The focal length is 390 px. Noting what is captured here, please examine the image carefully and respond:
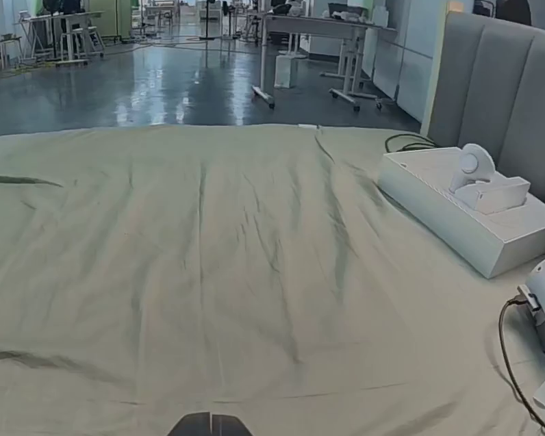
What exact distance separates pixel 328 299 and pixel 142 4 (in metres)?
6.749

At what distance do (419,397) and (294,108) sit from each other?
2.976 m

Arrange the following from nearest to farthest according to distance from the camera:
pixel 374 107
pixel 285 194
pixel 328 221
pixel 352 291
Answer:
pixel 352 291 → pixel 328 221 → pixel 285 194 → pixel 374 107

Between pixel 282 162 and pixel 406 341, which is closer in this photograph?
pixel 406 341

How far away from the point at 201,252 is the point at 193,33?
639.8cm

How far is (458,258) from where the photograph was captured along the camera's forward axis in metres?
0.545

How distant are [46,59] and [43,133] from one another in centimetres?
551.4

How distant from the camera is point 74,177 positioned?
0.650 metres

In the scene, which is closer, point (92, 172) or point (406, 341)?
point (406, 341)

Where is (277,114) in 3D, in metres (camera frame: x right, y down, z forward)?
(0.052, -0.791, 2.944)

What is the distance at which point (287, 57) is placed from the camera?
11.916 ft

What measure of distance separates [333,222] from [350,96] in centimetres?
329.8

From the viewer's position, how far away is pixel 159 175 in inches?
26.57

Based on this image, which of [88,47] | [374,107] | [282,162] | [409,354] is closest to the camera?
[409,354]

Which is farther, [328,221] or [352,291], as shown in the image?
[328,221]

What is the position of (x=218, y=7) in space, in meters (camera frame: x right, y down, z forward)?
(-0.772, -3.469, 5.828)

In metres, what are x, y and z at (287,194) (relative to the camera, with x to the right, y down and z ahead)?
(0.026, -0.039, 0.655)

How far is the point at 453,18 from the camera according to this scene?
2.835 ft

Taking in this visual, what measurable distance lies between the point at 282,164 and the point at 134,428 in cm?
58.2

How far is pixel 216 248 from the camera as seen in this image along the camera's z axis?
0.503 meters

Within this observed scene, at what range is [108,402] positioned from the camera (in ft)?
0.941

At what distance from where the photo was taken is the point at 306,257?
1.659 ft

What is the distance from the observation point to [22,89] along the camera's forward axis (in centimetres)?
363.4
